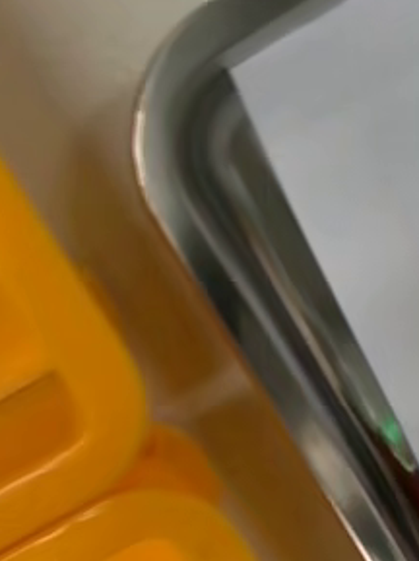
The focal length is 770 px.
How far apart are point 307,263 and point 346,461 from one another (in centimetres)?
6.4

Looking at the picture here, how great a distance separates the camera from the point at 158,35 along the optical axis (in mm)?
232

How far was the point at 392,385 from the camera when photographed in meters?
0.255

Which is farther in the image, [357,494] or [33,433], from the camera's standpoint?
[357,494]

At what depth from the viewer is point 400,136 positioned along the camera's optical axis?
240 mm

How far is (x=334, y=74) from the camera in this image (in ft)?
0.772

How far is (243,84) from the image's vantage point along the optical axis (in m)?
0.231

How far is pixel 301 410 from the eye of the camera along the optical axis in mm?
228

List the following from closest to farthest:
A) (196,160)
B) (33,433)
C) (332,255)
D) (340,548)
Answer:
(33,433)
(196,160)
(332,255)
(340,548)

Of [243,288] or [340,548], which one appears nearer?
[243,288]

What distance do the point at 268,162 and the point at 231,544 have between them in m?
0.114

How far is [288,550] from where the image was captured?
0.881 feet

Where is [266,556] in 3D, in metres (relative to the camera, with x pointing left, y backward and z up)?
(-0.021, -0.268, -0.101)

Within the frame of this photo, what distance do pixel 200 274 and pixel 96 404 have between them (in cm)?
5.2

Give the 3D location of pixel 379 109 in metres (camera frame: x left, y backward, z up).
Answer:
(-0.051, -0.238, 0.051)

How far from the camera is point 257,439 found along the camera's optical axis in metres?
0.259

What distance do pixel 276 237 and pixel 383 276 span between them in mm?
38

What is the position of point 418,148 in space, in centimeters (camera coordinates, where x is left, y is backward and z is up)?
(-6.4, -24.2, 4.0)

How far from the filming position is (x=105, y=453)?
18.3cm

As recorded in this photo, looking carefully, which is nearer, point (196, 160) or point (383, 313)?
point (196, 160)

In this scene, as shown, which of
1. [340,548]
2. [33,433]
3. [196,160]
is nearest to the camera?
[33,433]

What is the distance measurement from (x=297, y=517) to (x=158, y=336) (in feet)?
0.276

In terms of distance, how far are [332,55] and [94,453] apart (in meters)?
0.135
